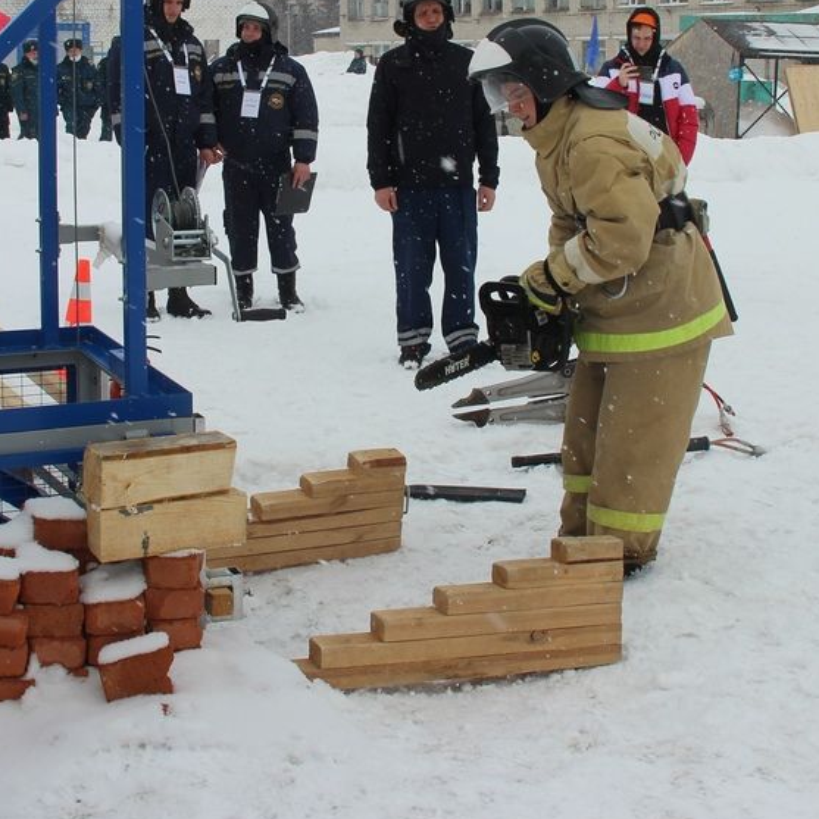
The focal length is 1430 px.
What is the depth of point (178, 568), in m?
3.523
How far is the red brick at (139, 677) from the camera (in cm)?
340.4
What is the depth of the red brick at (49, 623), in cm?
342.0
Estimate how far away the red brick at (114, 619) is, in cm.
344.7
